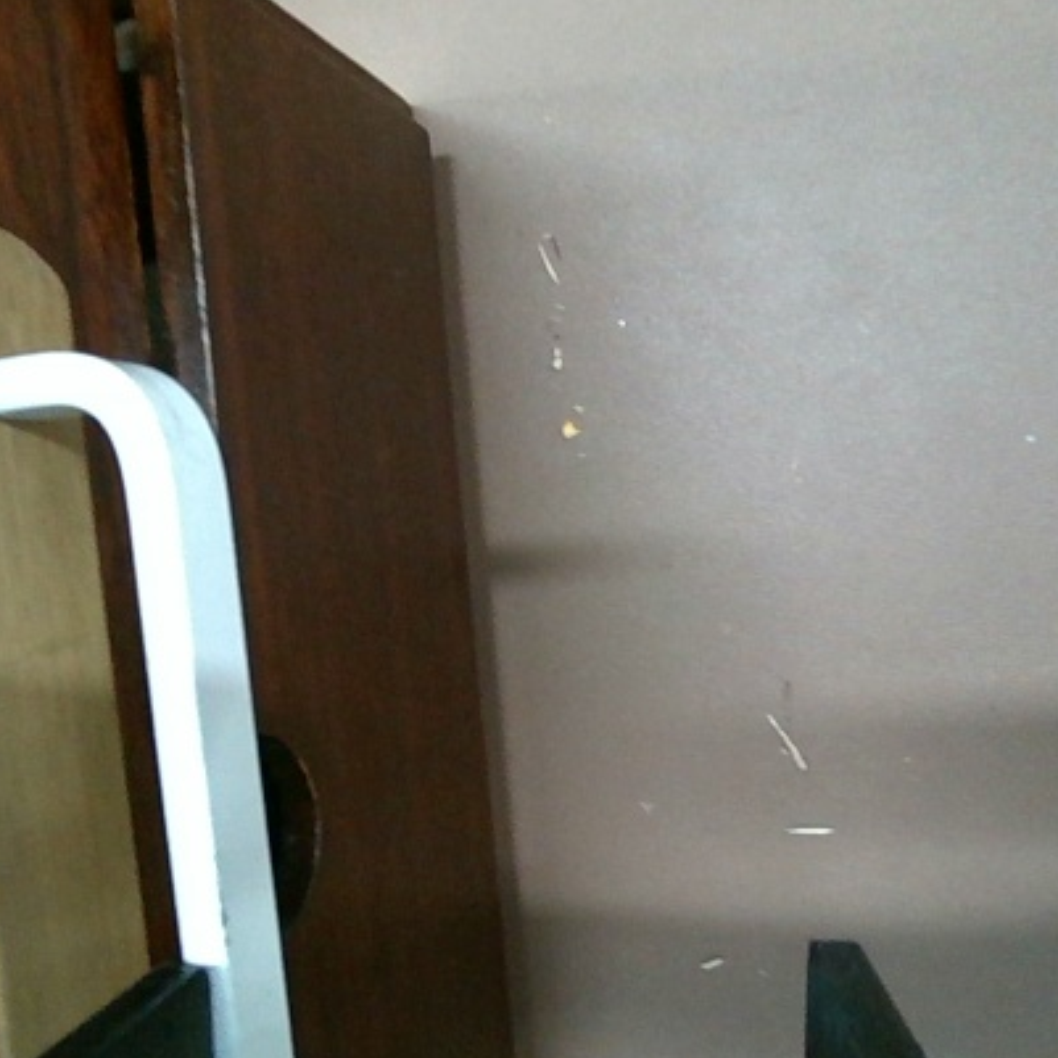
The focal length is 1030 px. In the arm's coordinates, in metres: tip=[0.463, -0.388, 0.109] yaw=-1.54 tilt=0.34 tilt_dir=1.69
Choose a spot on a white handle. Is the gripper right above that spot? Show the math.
White handle: pixel (156, 428)
Going straight down, the gripper lands at: (680, 759)
Offset right in the picture ≈ -0.034 m
Offset up in the picture ≈ 0.086 m
Picture right, in the arm's axes = (cos(yaw), sin(yaw)) = (cos(-1.54), sin(-1.54)) = (0.031, -1.000)
Picture up, in the arm's axes = (-sin(yaw), cos(yaw)) = (1.000, 0.031)
Move = offset right · picture right + offset up · picture up = -0.034 · (0.031, -1.000) + 0.086 · (1.000, 0.031) = (0.085, 0.037) m
Target = tip + move = (0.463, -0.388) + (0.085, 0.037) = (0.548, -0.351) m
Distance to move = √(0.085² + 0.037²) = 0.093 m
Lined up (within 0.02 m)? 0.093 ≥ 0.02, so no
